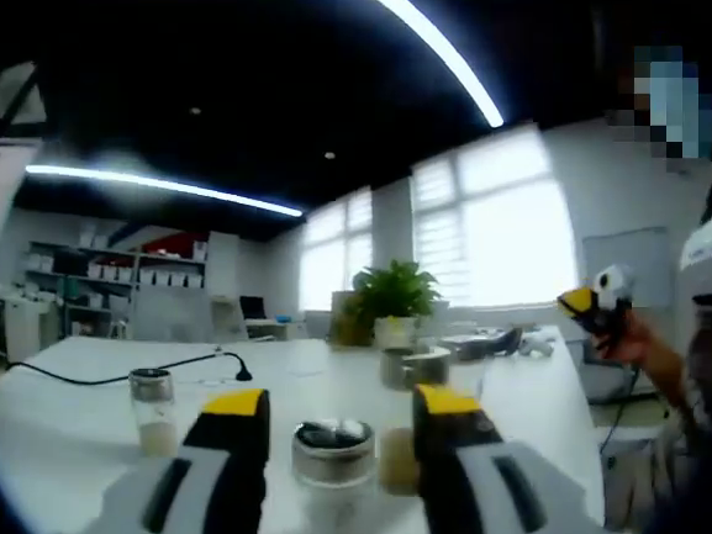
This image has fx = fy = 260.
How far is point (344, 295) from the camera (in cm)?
120.0
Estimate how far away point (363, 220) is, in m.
3.63
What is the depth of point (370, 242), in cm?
345.6
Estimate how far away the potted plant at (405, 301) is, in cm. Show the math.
True size ~ 36.1 cm
Edges: (357, 316), (437, 292)
Size in the image = sqrt((437 - 357)**2 + (316 - 292)**2) = 84 px
Depth = focal length * true size / size in the image = 260 * 36.1 / 84 = 111.7 cm
